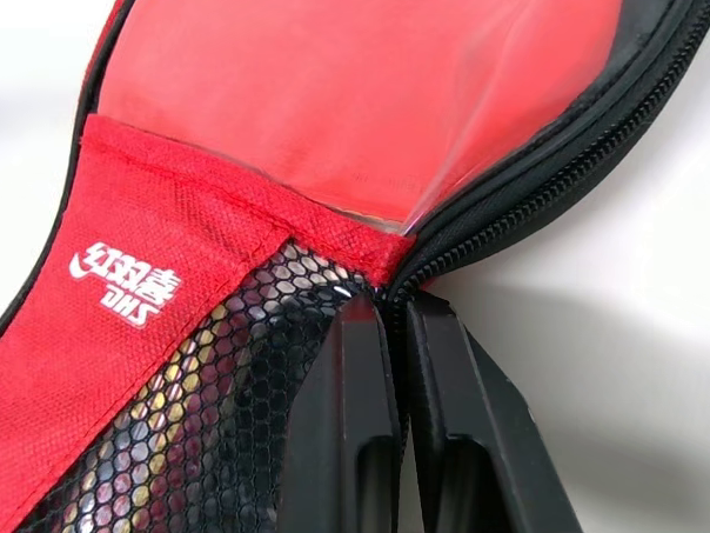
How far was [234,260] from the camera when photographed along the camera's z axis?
0.11 meters

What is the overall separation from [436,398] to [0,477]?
11.3 centimetres

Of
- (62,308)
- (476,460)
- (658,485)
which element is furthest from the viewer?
(62,308)

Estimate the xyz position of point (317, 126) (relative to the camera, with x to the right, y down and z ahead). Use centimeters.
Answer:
(-0.9, -3.5, 11.6)

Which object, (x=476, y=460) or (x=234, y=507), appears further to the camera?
(x=234, y=507)

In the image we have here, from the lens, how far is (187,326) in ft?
0.34

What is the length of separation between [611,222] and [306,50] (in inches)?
3.44

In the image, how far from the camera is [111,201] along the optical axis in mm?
130

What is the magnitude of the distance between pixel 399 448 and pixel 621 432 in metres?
0.06

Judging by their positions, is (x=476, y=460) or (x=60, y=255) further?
(x=60, y=255)

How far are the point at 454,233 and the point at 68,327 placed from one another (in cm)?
9.9

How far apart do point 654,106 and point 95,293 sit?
0.432 feet

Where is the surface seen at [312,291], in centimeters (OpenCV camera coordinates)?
(-0.9, 0.5, 10.2)

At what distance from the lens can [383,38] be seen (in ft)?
0.38

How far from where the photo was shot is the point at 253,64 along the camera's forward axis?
0.13 metres

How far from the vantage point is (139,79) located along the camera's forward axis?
0.14 metres

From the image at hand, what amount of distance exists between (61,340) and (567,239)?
0.414ft

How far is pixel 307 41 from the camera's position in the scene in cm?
12.4

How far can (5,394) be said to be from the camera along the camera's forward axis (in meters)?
0.12

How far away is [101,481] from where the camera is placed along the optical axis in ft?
0.33

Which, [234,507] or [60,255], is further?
[60,255]

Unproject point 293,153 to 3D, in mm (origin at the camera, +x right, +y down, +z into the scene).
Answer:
(-15, -28, 116)

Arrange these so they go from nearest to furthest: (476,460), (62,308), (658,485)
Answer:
(476,460) < (658,485) < (62,308)
